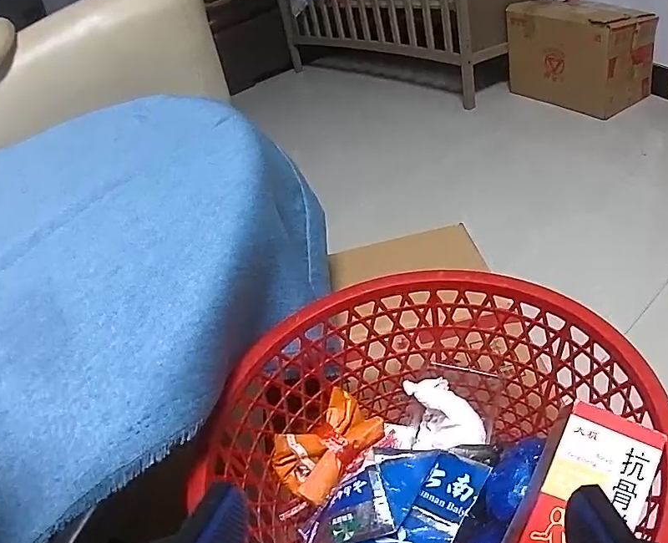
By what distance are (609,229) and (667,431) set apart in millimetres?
1137

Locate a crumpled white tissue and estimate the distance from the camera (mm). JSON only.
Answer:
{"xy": [445, 408], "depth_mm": 296}

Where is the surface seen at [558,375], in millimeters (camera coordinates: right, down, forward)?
(137, 62, 288)

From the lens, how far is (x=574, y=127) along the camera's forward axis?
163.2cm

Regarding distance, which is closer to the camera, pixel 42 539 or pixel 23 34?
pixel 42 539

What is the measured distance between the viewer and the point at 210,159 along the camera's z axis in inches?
16.16

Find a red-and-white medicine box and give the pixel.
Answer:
(554, 520)

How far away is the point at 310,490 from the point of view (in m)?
0.28

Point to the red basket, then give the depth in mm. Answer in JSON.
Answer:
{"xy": [434, 311], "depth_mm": 317}

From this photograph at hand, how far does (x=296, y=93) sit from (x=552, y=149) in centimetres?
134.8

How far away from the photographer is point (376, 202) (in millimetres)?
1475

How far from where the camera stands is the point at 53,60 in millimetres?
762

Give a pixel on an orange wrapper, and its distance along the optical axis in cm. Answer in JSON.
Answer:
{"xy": [321, 449], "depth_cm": 29.3}

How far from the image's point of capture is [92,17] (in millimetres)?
780

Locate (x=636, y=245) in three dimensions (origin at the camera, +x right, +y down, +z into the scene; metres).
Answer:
(0.739, -0.087, 1.110)

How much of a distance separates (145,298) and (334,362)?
0.12 m

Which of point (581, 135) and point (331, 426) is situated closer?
point (331, 426)

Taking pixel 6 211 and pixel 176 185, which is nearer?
pixel 176 185

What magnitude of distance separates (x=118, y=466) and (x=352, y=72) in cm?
256.9

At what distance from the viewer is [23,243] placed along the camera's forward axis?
397 mm

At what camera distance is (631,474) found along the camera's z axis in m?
0.17
